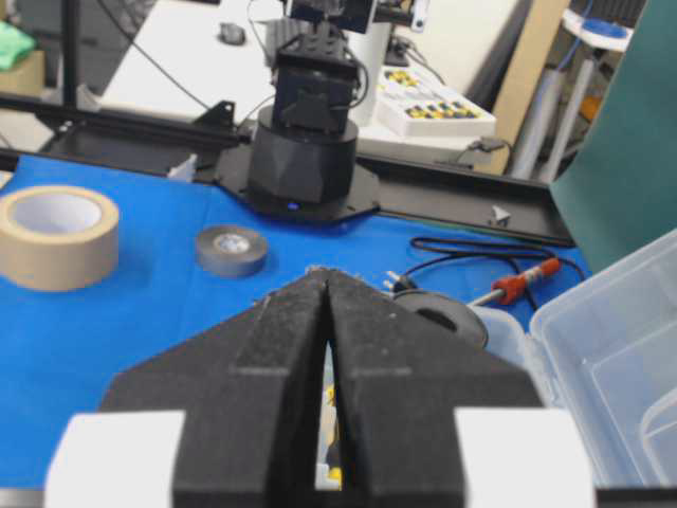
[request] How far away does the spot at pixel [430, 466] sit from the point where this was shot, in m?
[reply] 0.077m
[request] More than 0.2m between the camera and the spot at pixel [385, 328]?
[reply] no
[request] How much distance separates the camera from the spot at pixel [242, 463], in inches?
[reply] 3.0in
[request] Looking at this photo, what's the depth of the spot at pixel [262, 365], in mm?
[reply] 93mm
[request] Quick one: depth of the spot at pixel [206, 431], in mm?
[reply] 78mm
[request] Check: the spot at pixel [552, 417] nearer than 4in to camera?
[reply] yes
